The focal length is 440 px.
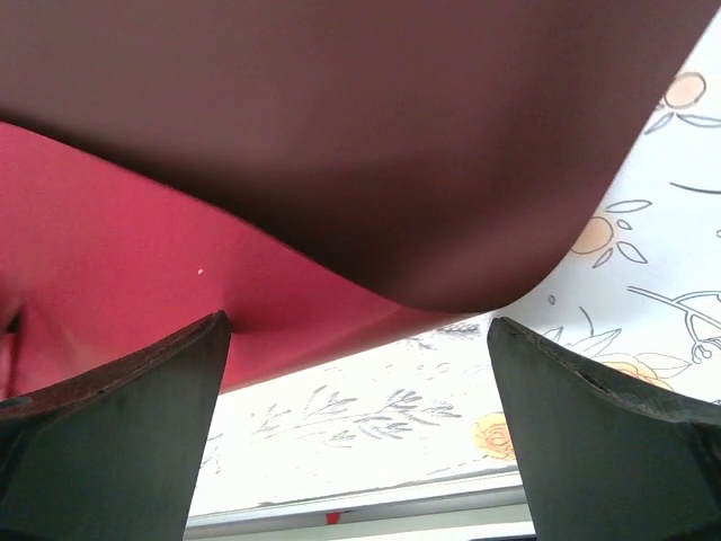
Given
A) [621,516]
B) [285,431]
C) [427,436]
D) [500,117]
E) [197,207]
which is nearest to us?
[621,516]

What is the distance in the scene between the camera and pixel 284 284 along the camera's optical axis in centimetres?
14.8

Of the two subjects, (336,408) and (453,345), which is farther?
(336,408)

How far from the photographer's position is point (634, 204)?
12.3 centimetres

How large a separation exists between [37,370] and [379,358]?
0.172m

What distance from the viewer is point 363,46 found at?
123 mm

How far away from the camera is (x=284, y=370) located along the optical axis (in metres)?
0.167

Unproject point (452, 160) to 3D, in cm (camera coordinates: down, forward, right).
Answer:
(-3.2, 12.9, 2.6)

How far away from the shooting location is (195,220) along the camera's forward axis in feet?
0.492

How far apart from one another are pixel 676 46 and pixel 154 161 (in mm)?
159

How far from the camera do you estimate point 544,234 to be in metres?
0.133

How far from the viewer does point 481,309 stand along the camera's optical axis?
151 millimetres

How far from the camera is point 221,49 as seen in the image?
5.25 inches

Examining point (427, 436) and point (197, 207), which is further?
point (427, 436)

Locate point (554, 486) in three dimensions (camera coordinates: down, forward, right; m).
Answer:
(0.049, 0.099, 0.043)

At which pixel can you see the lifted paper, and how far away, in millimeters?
[338,136], 136 millimeters

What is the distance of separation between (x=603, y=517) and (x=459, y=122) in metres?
0.099

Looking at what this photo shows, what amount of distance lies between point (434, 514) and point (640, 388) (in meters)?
0.164
